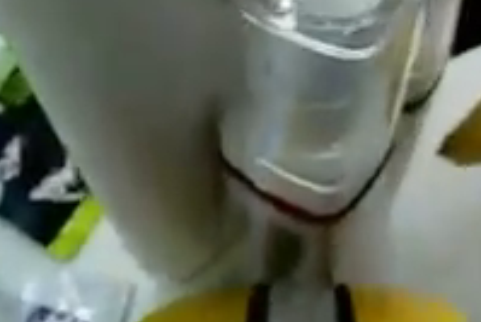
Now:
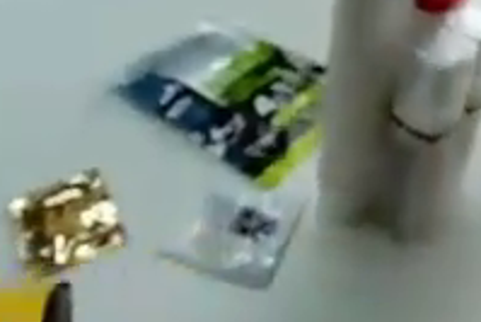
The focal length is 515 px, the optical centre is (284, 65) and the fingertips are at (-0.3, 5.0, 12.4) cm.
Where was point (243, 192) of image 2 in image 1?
[32, 275]
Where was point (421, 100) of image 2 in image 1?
[277, 138]
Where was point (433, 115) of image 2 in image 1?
[310, 161]
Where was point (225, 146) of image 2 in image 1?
[2, 190]
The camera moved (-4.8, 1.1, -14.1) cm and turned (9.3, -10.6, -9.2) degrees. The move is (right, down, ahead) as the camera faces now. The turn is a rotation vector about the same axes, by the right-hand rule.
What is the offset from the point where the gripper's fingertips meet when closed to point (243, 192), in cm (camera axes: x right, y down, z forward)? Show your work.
In image 1: (32, 275)
Lens distortion: too large to triangulate
Depth by eye ≈ 29.6 cm
Right of the camera = (x − centre x) × depth ÷ focal length = (243 − 284) × 29.6 ÷ 515 = -2.4 cm
Down from the camera = (y − centre y) × depth ÷ focal length = (192 − 65) × 29.6 ÷ 515 = 7.3 cm
From the fingertips = (right, down, depth) − fingertips = (-2.4, 7.3, 29.6) − (-0.3, 5.0, 12.4) = (-2.1, 2.3, 17.2) cm
Would the fingertips close on that exact spot? no
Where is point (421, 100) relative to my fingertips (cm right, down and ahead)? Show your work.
In image 1: (277, 138)
Lens distortion: small
Without the rotation = (277, 138) rotated by (-9.3, 10.6, 9.2) degrees = (355, 233)
Parallax in y = 233 − 100 = 133 px
Pixels from centre = 233 − 65 = 168 px
Depth = (focal length × move down − pixels from centre × move ahead) ÷ parallax = (515 × 1.1 − 168 × (-14.1)) ÷ 133 = (566.5 − (-2368.8)) ÷ 133 = 2935.3 ÷ 133 = 22.1 cm
Right of the camera = (x − centre x) × depth ÷ focal length = (421 − 284) × 22.1 ÷ 515 = 5.9 cm
Down from the camera = (y − centre y) × depth ÷ focal length = (100 − 65) × 22.1 ÷ 515 = 1.5 cm
From the fingertips = (right, down, depth) − fingertips = (5.9, 1.5, 22.1) − (-0.3, 5.0, 12.4) = (6.2, -3.5, 9.7) cm
Would the fingertips close on that exact spot? no
